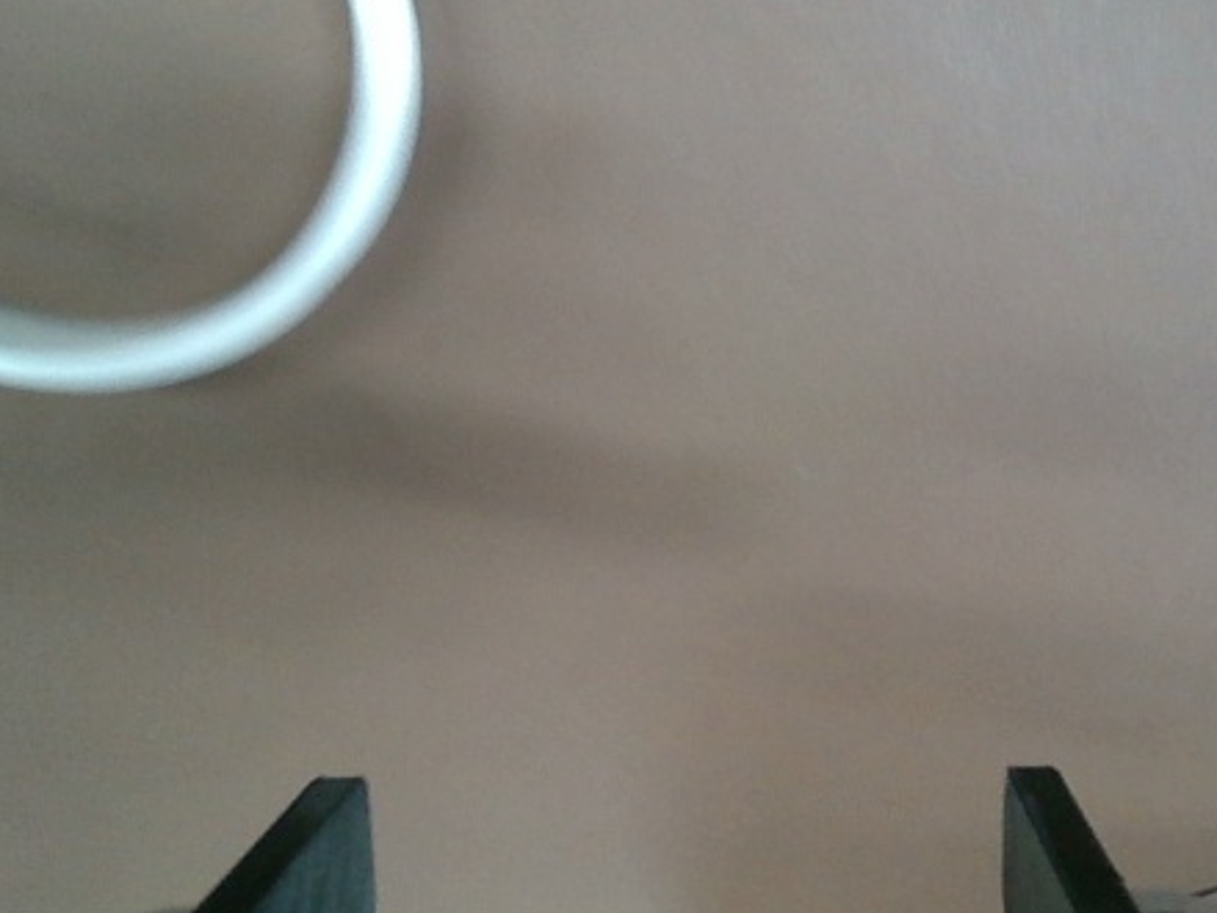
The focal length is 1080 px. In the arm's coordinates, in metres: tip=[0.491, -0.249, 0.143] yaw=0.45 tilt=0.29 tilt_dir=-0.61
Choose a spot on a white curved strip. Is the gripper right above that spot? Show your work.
White curved strip: pixel (385, 136)
Where the gripper would land: (648, 443)
Gap right in the picture ≈ -0.058 m
Gap up in the picture ≈ 0.088 m
Picture right, in the arm's axes = (cos(yaw), sin(yaw)) = (cos(0.45), sin(0.45)) = (0.900, 0.435)
Picture up, in the arm's axes = (-sin(yaw), cos(yaw)) = (-0.435, 0.900)
Move = gap right · picture right + gap up · picture up = -0.058 · (0.900, 0.435) + 0.088 · (-0.435, 0.900) = (-0.090, 0.054) m
Goal = tip + move = (0.491, -0.249) + (-0.090, 0.054) = (0.401, -0.195) m
Distance to move = √((-0.090)² + 0.054²) = 0.105 m
Lined up (within 0.02 m)? 0.105 ≥ 0.02, so no
